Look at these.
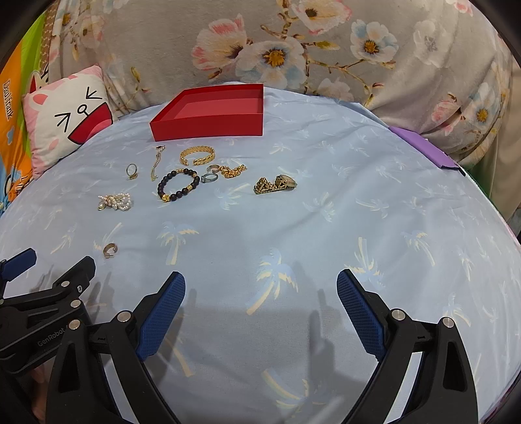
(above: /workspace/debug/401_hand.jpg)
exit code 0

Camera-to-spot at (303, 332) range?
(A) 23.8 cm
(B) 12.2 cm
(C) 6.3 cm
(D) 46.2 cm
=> B
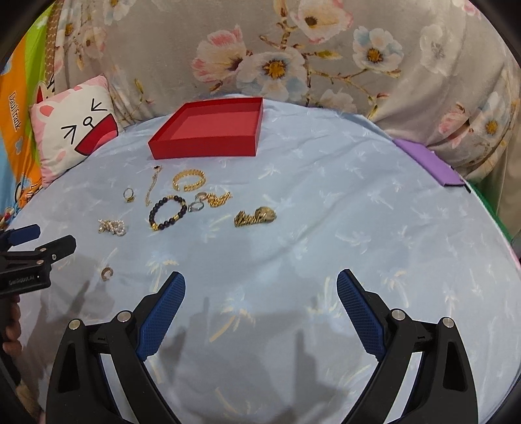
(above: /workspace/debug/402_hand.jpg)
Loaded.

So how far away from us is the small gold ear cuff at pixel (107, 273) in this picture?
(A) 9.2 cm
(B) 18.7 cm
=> B
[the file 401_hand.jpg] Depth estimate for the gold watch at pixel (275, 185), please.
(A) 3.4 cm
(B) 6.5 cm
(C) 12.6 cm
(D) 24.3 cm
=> D
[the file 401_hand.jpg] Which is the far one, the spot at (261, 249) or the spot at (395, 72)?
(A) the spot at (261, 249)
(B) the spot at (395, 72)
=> B
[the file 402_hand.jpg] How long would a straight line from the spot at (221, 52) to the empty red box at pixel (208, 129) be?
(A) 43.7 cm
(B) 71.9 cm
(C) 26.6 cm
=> C
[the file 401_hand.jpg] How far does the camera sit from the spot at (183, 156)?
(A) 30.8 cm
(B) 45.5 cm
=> A
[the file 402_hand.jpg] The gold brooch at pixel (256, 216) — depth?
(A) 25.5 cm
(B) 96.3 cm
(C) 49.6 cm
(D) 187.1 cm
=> A
